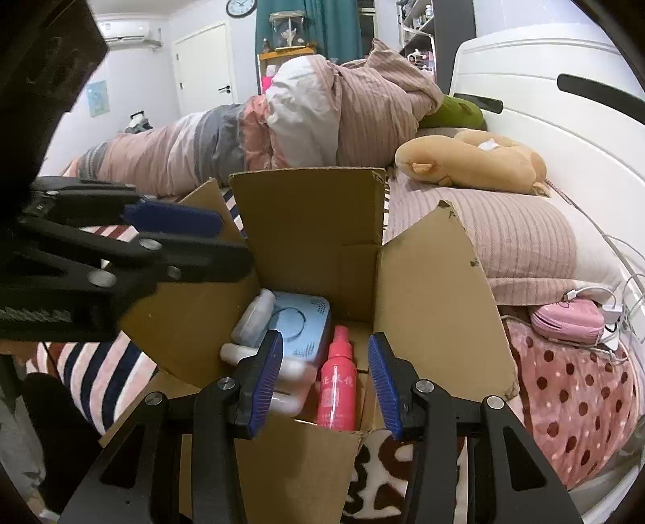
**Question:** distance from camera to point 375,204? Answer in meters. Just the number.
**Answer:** 0.184

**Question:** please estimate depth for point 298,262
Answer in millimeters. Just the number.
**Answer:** 243

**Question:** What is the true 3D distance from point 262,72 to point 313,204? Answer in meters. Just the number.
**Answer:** 2.930

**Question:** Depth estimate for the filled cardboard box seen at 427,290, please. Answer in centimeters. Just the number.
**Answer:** 13.4

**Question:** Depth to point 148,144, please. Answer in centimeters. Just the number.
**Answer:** 53.2

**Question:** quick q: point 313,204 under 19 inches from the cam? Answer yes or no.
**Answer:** Yes.

